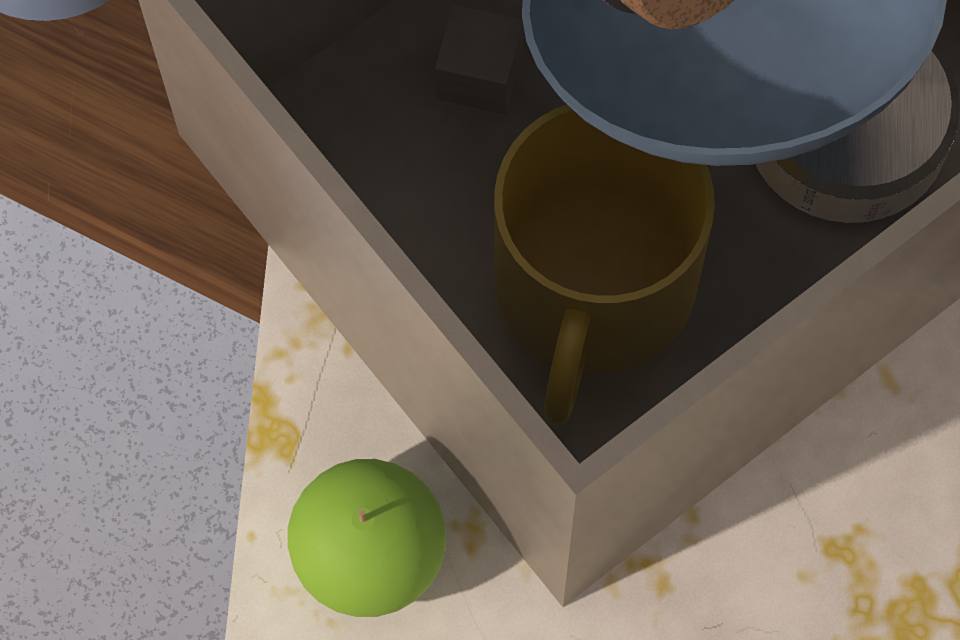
Relative to the camera, the mug at (595, 245) sits at a depth of 102.1cm.
In this image, the depth of the spot at (861, 43) is roughly 95.2cm.
The straight-line distance between the spot at (641, 401) and the mug at (595, 245) is 6.9cm.
The distance of the spot at (659, 179) from the spot at (608, 361) is about 7.7cm.
Measured from the camera, the spot at (659, 179) is 99.9cm away.
From where the picture was taken, the spot at (674, 13) is about 86.1cm away.
